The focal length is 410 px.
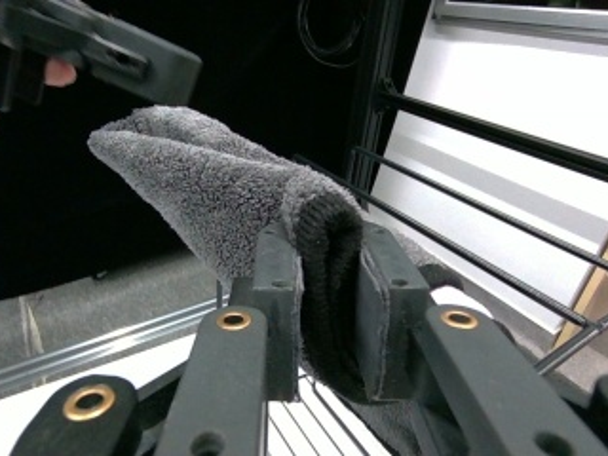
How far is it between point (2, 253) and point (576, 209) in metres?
1.64

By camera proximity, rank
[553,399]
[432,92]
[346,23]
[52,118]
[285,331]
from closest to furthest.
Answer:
[553,399] < [285,331] < [52,118] < [346,23] < [432,92]

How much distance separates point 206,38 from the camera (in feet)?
3.70

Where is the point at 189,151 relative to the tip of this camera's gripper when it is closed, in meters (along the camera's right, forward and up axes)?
(-0.043, 0.028, 0.035)

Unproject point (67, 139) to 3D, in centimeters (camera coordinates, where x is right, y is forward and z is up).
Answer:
(-63.3, 106.7, 23.6)

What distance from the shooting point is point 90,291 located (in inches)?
55.79

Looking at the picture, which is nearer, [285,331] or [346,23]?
[285,331]

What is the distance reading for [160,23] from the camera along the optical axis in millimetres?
1036

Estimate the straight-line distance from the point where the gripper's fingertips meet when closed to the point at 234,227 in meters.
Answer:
0.02

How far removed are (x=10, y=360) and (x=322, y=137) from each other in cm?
124.3

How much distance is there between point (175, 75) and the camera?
6.68 inches

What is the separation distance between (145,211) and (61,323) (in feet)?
1.48

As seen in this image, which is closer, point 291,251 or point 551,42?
point 291,251

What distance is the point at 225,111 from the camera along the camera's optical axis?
1.27 metres

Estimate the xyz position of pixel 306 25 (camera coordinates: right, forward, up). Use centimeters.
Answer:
(0.8, 126.5, 62.1)

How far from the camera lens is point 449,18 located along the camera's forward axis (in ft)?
4.43

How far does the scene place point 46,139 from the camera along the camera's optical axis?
1.04 metres

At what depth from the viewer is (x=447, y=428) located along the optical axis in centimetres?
6.6

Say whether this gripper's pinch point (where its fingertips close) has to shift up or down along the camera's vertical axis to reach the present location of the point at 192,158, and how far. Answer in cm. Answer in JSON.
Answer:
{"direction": "up", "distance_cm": 3.2}

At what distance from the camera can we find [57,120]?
103.0cm

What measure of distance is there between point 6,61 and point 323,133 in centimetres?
144.6

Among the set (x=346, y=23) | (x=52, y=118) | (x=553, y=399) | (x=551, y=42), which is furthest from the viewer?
(x=346, y=23)

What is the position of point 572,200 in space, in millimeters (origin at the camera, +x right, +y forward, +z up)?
(764, 1206, 78)

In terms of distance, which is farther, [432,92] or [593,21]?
[432,92]

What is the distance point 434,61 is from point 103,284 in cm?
140.6

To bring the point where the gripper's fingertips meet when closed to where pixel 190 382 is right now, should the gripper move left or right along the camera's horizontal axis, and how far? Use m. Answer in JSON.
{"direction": "left", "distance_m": 0.018}

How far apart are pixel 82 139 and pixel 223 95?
0.42m
